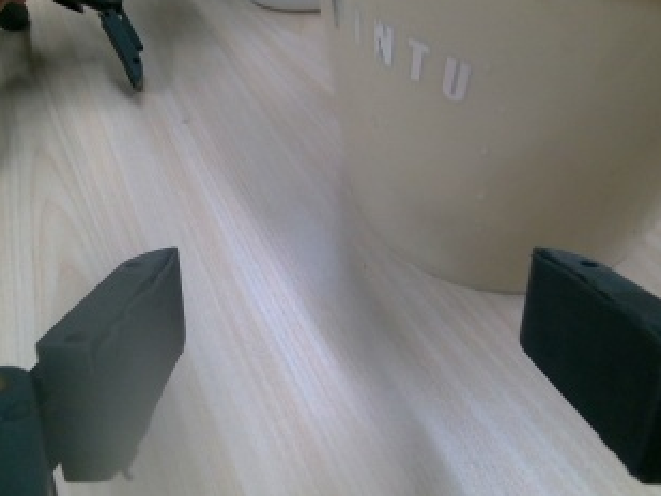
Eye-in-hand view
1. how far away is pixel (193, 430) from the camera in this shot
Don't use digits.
sixteen centimetres
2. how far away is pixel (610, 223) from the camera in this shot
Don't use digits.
fifteen centimetres
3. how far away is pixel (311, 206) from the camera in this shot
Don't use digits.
twenty-two centimetres
